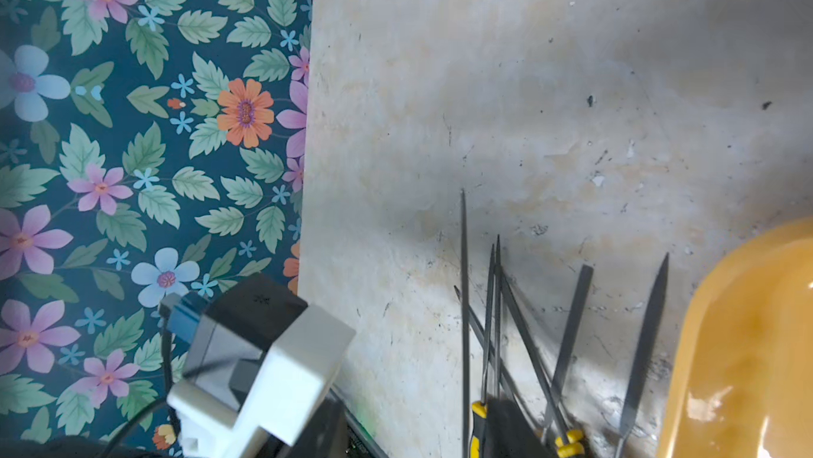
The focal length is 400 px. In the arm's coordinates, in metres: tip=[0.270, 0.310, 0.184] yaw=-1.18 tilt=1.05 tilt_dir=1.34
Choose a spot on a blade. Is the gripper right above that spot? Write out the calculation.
Blade: pixel (656, 300)
Where the gripper would land: (701, 324)
Offset right in the picture ≈ -0.019 m
Offset up in the picture ≈ 0.008 m
Picture right, in the arm's axes = (cos(yaw), sin(yaw)) = (cos(-1.18), sin(-1.18)) = (0.381, -0.925)
Picture up, in the arm's axes = (-sin(yaw), cos(yaw)) = (0.925, 0.381)
Move = offset right × picture right + offset up × picture up = -0.019 × (0.381, -0.925) + 0.008 × (0.925, 0.381) = (0.000, 0.021) m
Target = tip + move = (0.270, 0.310) + (0.000, 0.021) = (0.270, 0.331) m
Distance to move = √(0.000² + 0.021²) = 0.021 m
Lined up (within 0.02 m)? 0.021 ≥ 0.02, so no
